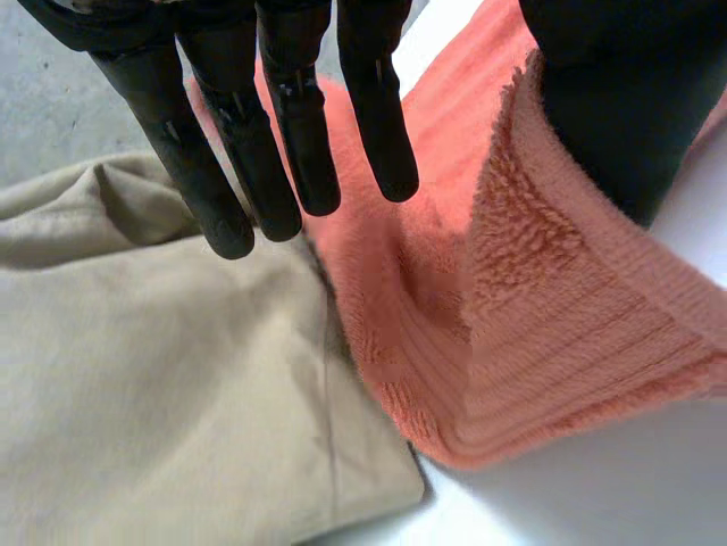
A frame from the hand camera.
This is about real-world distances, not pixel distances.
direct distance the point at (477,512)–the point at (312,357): 0.08 m
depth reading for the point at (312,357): 0.18 m
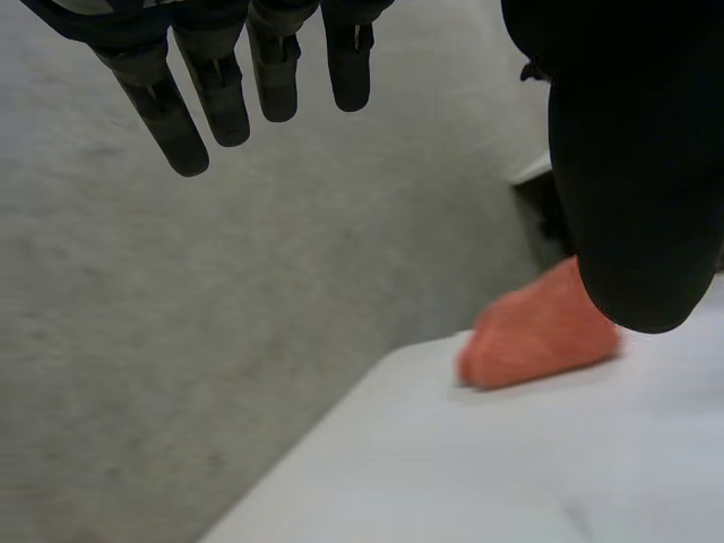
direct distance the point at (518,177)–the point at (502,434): 1.39 m
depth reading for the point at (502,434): 0.49 m
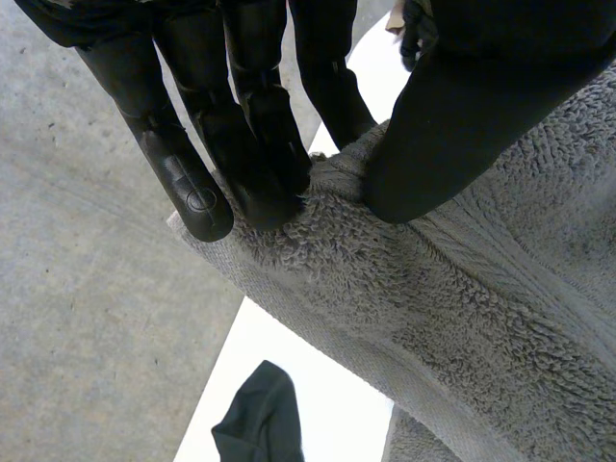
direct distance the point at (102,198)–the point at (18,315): 0.22 m
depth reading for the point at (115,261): 0.64 m
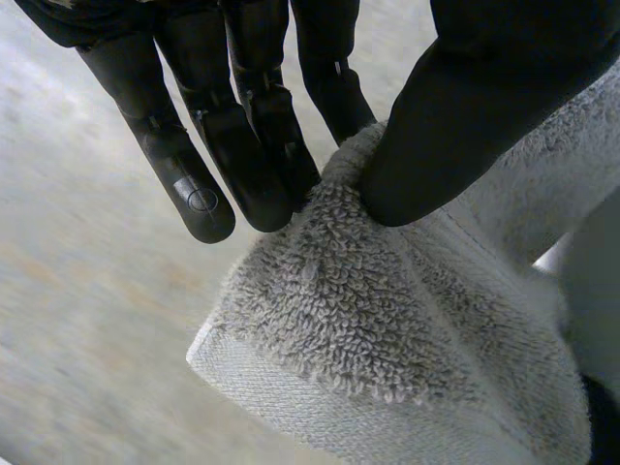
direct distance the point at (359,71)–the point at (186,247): 0.41 m
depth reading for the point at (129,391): 0.54 m
